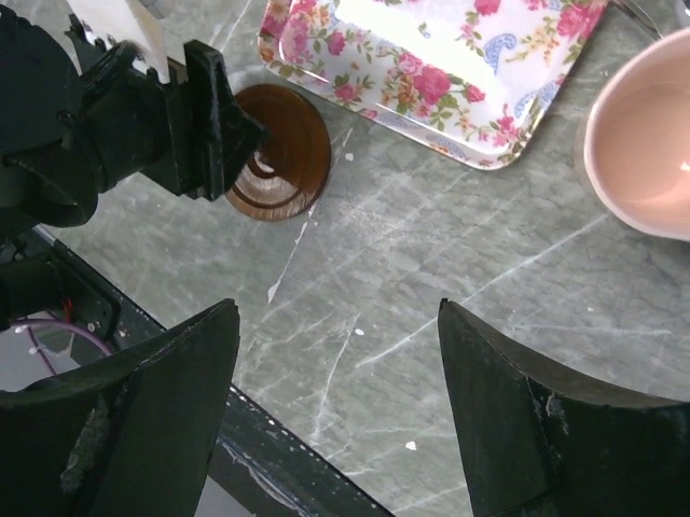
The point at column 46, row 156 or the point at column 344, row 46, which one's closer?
The point at column 46, row 156.

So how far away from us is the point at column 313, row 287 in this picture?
Approximately 36.4cm.

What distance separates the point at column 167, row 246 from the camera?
Approximately 42.1cm.

